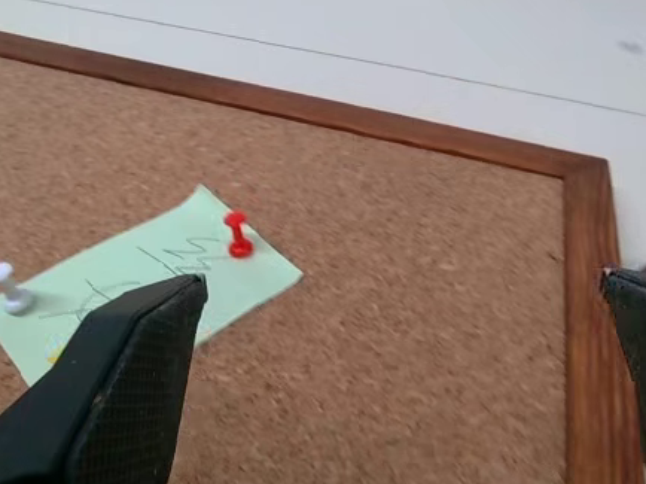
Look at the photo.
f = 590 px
1. What is the depth value of the whitish pushpin at pixel (6,288)? (in cm) Just the number.
15.3
2. What is the depth value of the red pushpin at pixel (237,234)? (in cm) Just the number.
17.5
3. What is the depth value of the point at (198,91)? (in cm) Just the number.
24.4
4. What is the depth value of the point at (628,474)? (in cm) Just the number.
13.2
5. What is the depth value of the point at (258,331)? (in cm) Just the number.
15.9
6. What is the depth value of the point at (356,410)? (in cm) Just the number.
14.3
7. I need to know which of the point at (365,112) and the point at (98,466) is farther from the camera.
point at (365,112)
8. Give me the range from the camera to the point at (60,119). (in cm) Just the number.
22.6
